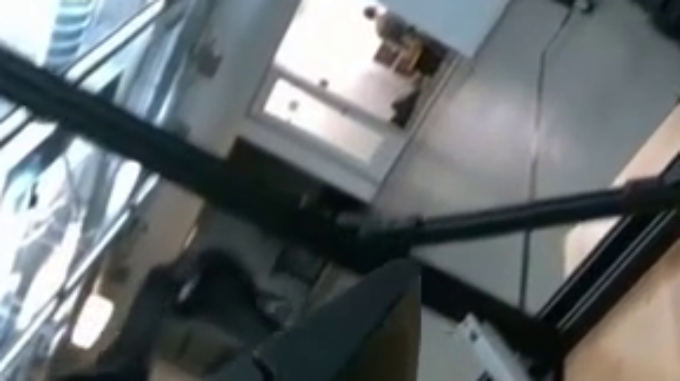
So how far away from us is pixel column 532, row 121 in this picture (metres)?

4.312 m.

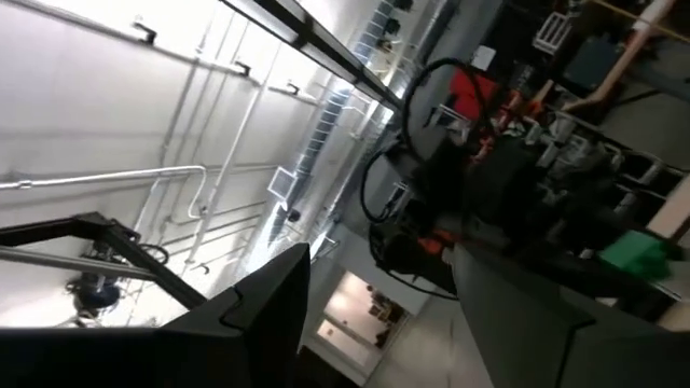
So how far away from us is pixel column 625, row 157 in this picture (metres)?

1.838 m.

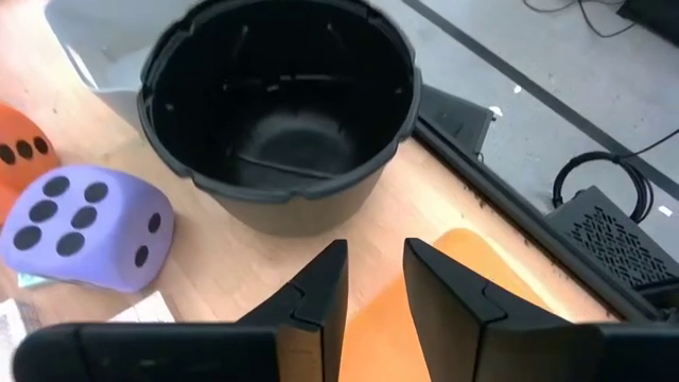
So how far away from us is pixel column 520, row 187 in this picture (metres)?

1.336 m.

